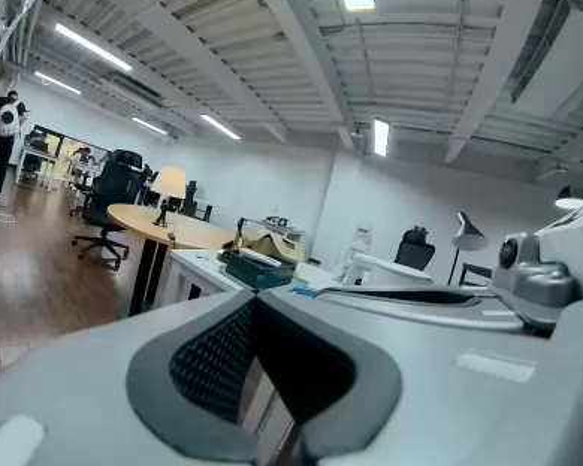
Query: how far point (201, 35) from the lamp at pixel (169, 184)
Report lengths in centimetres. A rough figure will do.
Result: approximately 251 cm
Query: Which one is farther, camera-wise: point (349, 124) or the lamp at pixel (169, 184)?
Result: point (349, 124)
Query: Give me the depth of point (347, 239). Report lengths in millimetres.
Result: approximately 4552 mm
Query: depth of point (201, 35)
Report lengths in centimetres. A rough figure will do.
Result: approximately 204 cm
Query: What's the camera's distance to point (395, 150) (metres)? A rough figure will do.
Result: approximately 4.22 m
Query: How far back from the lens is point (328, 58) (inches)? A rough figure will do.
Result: approximately 83 in
